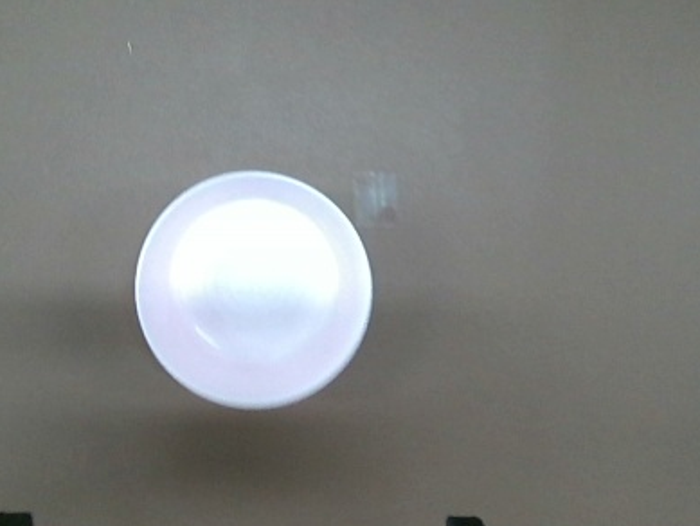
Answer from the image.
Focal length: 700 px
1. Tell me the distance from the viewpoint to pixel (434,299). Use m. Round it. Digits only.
0.41
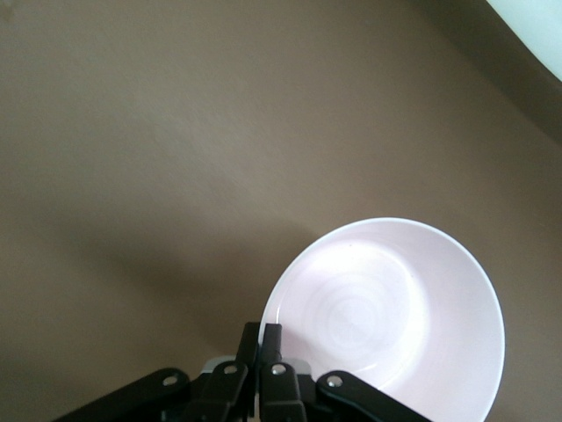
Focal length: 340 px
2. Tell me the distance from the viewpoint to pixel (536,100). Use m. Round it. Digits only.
0.31
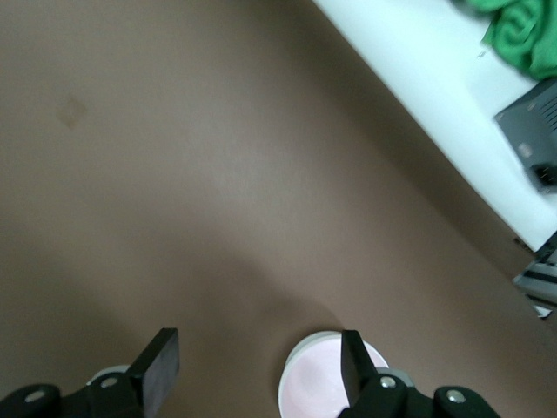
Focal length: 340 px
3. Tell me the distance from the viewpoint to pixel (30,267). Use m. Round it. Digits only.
0.34
